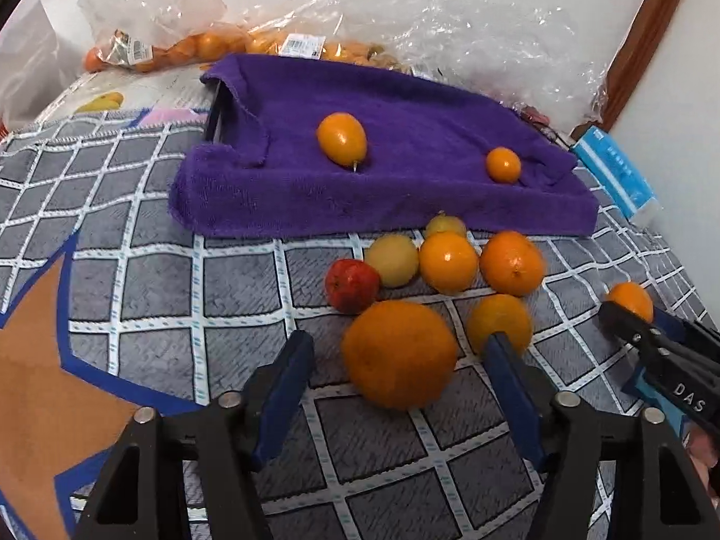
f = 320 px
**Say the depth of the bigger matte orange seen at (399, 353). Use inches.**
3.9

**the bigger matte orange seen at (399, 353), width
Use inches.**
1.6

